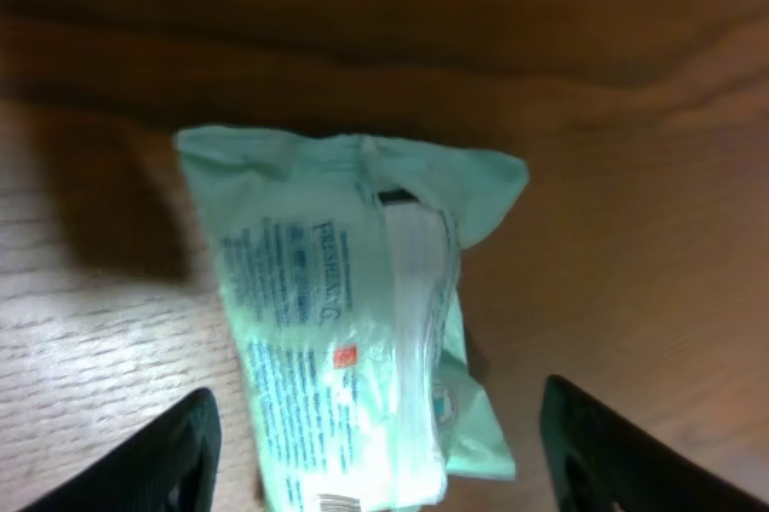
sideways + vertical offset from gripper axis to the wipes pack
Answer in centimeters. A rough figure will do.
1 cm to the left, 4 cm up.

